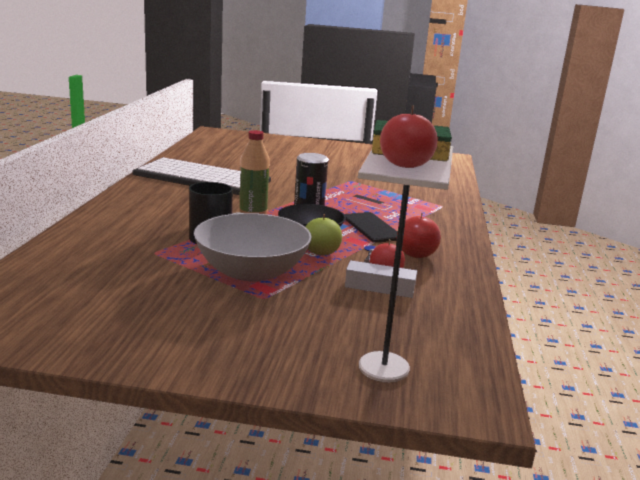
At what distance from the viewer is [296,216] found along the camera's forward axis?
1374 millimetres

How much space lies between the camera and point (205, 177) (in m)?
1.574

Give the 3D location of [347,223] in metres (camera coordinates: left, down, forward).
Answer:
(-0.057, -0.034, 1.405)

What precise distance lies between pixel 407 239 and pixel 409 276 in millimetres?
138

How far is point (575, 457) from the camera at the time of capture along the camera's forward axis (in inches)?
76.55

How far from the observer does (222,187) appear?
1277 mm

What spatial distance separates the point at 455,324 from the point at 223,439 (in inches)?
42.87

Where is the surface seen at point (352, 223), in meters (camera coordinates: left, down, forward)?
(-0.067, -0.034, 1.389)

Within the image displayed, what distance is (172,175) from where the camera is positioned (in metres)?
1.579

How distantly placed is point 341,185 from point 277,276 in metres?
0.572

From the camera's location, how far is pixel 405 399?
2.764 feet

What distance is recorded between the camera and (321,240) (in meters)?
1.202

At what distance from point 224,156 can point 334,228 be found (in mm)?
693

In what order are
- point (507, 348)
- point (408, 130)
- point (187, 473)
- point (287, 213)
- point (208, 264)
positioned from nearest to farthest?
1. point (408, 130)
2. point (507, 348)
3. point (208, 264)
4. point (287, 213)
5. point (187, 473)

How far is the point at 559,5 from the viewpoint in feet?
11.723

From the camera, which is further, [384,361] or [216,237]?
[216,237]

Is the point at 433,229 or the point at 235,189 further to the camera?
the point at 235,189
